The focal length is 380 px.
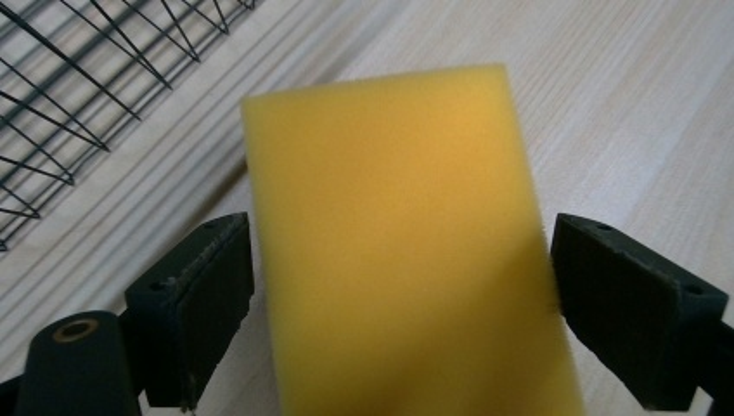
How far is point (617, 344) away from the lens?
0.071 meters

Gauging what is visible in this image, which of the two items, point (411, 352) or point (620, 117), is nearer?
point (411, 352)

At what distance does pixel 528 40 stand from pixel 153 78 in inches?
5.16

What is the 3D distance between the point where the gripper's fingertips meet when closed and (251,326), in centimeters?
5.4

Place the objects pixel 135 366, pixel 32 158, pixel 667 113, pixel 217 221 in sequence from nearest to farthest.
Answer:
pixel 135 366 → pixel 217 221 → pixel 32 158 → pixel 667 113

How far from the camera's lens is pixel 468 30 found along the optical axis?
0.134 m

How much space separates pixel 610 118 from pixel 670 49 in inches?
1.53

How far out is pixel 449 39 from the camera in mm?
133

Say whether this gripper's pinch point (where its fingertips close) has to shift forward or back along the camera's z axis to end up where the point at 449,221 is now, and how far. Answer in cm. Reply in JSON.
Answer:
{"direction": "back", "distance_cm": 1.9}

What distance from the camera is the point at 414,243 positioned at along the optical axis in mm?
79

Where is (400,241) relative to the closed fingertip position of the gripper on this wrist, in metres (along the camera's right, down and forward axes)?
(-0.003, 0.001, -0.034)

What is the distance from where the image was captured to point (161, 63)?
0.123m

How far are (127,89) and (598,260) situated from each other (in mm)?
141

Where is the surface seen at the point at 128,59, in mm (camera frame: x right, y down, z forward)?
(-78, -48, 122)

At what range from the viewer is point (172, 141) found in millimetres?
120

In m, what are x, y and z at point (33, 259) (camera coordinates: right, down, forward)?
(-0.099, 0.016, 0.111)

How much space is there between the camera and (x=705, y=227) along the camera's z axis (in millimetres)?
129

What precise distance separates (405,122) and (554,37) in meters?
0.083

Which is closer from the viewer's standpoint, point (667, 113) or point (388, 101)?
point (388, 101)

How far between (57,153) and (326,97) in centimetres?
8.9

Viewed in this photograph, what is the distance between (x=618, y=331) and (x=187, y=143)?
0.125 m

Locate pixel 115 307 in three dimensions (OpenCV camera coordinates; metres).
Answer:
(-0.075, 0.030, 0.111)

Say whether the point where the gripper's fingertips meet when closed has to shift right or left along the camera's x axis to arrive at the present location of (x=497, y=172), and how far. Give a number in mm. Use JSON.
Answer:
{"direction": "right", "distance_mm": 23}

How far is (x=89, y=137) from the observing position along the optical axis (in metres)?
0.118

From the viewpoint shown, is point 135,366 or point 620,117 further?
point 620,117

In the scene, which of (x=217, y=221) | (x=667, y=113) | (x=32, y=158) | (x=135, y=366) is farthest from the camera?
(x=667, y=113)

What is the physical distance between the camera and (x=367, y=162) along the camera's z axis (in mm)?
94
